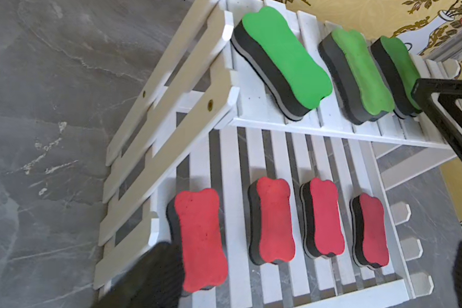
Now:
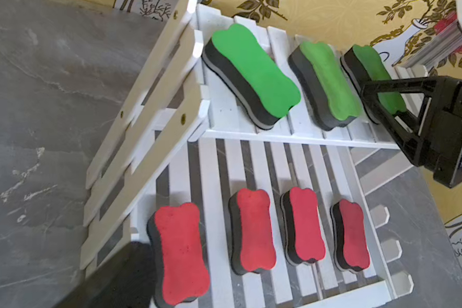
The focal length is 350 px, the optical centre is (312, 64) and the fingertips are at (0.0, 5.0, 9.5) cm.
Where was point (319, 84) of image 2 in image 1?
[352, 74]
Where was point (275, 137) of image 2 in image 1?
[304, 129]
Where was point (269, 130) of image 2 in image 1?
[299, 121]
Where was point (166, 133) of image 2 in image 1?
[192, 117]
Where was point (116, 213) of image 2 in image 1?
[137, 194]
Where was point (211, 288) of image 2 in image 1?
[229, 277]
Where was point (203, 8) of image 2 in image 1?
out of view
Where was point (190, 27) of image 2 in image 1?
[219, 8]
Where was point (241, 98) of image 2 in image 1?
[271, 85]
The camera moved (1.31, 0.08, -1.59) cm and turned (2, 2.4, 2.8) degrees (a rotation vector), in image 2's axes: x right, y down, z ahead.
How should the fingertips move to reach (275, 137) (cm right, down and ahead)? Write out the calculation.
In image 1: (304, 129)
Lens distortion: small
Without the rotation = (304, 129) rotated by (-2, -2.4, -2.8) degrees = (293, 143)
Shift in x = 293 - 275 = 18 px
Pixels from centre = 293 - 312 = -19 px
Depth = (focal length · move right - pixels from centre · move ahead) / shift = (350 · 1.31 - (-19) · (-1.59)) / 18 = (458.5 - 30.21) / 18 = 428.29 / 18 = 23.8 cm
Right of the camera ≈ -2.6 cm
Down from the camera ≈ 4.7 cm
Offset = (right, down, depth) - fingertips = (-2.6, 4.7, 23.8) - (0.0, 5.0, 9.5) = (-2.6, -0.3, 14.3) cm
Would closing now pinch that exact spot? no
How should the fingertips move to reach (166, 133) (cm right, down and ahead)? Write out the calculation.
In image 1: (192, 117)
Lens distortion: small, but non-square pixels can throw off triangulation
Estimated depth ≈ 23.1 cm
Right of the camera ≈ -9.7 cm
Down from the camera ≈ 4.3 cm
Offset = (right, down, depth) - fingertips = (-9.7, 4.3, 23.1) - (0.0, 5.0, 9.5) = (-9.7, -0.7, 13.6) cm
Would closing now pinch that exact spot? no
